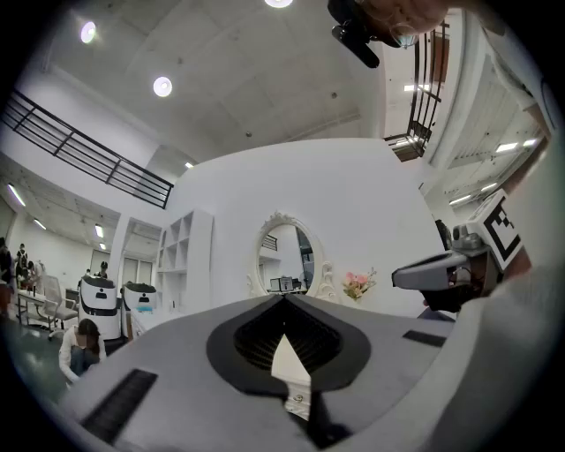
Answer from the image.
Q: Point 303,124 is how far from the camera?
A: 13 ft
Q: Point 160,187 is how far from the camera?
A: 9 ft
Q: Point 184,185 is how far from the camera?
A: 8 ft
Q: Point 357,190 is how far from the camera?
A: 3 ft
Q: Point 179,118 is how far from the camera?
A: 9 ft
